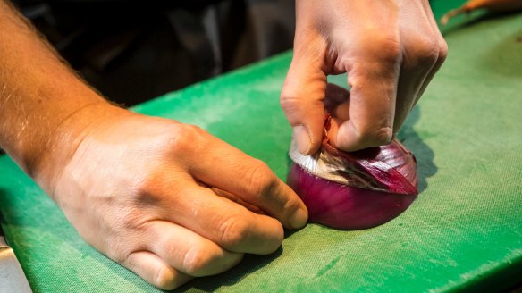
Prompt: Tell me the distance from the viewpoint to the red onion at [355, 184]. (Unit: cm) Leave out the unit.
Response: 52.7

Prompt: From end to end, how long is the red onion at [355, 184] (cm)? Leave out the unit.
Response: 8.0

